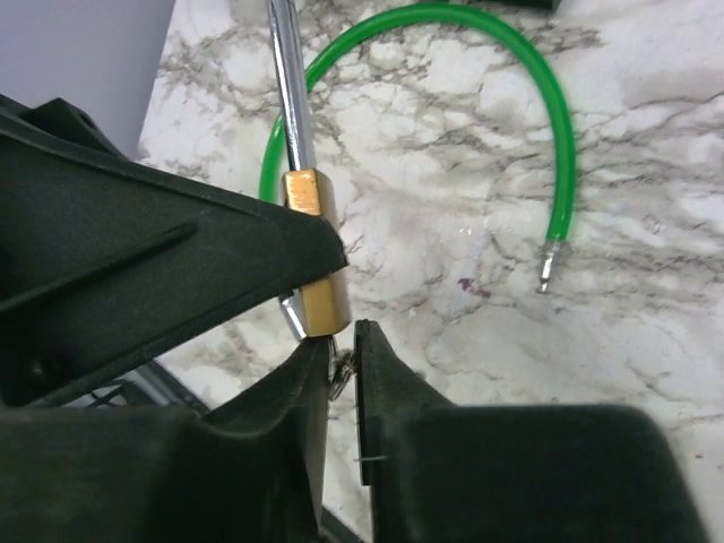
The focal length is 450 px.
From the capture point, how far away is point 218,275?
108 mm

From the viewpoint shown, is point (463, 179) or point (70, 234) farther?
point (463, 179)

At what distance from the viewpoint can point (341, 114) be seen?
15.28 inches

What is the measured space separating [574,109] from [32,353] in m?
0.296

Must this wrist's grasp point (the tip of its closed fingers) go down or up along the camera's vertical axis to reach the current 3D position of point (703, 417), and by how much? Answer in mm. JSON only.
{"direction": "down", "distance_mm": 54}

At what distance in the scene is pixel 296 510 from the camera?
7.4 cm

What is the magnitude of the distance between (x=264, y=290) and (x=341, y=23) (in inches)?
14.65

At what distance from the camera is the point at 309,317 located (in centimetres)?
11.7

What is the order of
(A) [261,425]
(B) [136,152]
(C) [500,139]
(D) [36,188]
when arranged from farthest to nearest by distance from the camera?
(B) [136,152], (C) [500,139], (D) [36,188], (A) [261,425]

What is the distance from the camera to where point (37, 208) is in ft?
0.333

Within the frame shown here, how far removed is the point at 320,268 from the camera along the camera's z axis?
11.2cm

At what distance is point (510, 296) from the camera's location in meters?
0.286

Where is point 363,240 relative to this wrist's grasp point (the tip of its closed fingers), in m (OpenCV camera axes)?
(0.004, -0.047, 0.211)

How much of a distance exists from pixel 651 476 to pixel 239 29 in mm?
566

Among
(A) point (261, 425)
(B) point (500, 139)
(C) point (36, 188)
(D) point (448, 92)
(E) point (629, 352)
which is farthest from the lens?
(D) point (448, 92)

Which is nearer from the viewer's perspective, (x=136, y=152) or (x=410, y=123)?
(x=410, y=123)

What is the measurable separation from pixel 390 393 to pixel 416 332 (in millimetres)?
242

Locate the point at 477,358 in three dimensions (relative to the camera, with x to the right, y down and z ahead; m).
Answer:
(0.075, 0.055, 0.295)

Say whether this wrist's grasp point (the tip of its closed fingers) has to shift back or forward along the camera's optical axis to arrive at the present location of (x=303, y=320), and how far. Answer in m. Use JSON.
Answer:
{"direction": "back", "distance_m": 0.030}

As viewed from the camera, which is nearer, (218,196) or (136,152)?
(218,196)

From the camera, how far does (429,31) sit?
0.343m

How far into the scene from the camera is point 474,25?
0.313 m

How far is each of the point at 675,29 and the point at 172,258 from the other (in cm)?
29.4

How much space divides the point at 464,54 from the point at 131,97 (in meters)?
0.512

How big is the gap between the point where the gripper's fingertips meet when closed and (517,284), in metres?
0.171

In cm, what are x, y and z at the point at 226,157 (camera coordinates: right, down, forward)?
(-15.1, -12.7, 48.0)

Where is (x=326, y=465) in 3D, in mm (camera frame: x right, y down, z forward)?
(-32, 156, 361)
